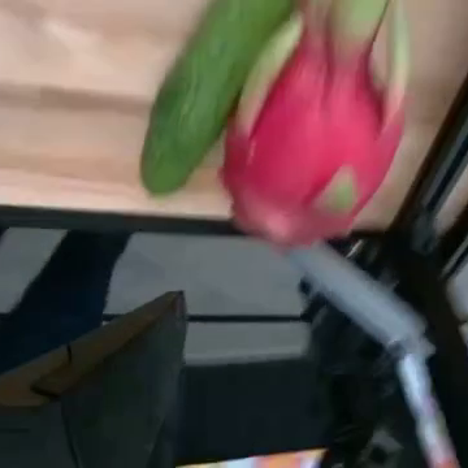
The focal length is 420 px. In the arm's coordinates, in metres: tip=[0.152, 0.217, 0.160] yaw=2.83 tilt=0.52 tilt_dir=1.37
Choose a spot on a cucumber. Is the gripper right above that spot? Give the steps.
Cucumber: at (193, 108)
Where the gripper would land: (305, 70)
Offset right in the picture ≈ -0.056 m
Offset up in the picture ≈ -0.029 m
Picture right, in the arm's axes = (cos(yaw), sin(yaw)) = (cos(2.83), sin(2.83)) = (-0.952, 0.307)
Picture up, in the arm's axes = (-sin(yaw), cos(yaw)) = (-0.307, -0.952)
Move = offset right * picture right + offset up * picture up = -0.056 * (-0.952, 0.307) + (-0.029) * (-0.307, -0.952) = (0.062, 0.010) m
Target = tip + move = (0.152, 0.217) + (0.062, 0.010) = (0.214, 0.227) m
Distance to move = sqrt(0.062^2 + 0.010^2) = 0.063 m
Lined up (within 0.02 m)? 0.063 >= 0.02, so no
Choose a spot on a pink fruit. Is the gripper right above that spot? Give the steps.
Pink fruit: at (313, 131)
Where the gripper would land: (305, 70)
Offset right in the picture ≈ 0.004 m
Offset up in the picture ≈ -0.024 m
Picture right, in the arm's axes = (cos(yaw), sin(yaw)) = (cos(2.83), sin(2.83)) = (-0.952, 0.307)
Picture up, in the arm's axes = (-sin(yaw), cos(yaw)) = (-0.307, -0.952)
Move = offset right * picture right + offset up * picture up = 0.004 * (-0.952, 0.307) + (-0.024) * (-0.307, -0.952) = (0.004, 0.024) m
Target = tip + move = (0.152, 0.217) + (0.004, 0.024) = (0.156, 0.241) m
Distance to move = sqrt(0.004^2 + 0.024^2) = 0.024 m
Lined up (within 0.02 m)? 0.024 >= 0.02, so no
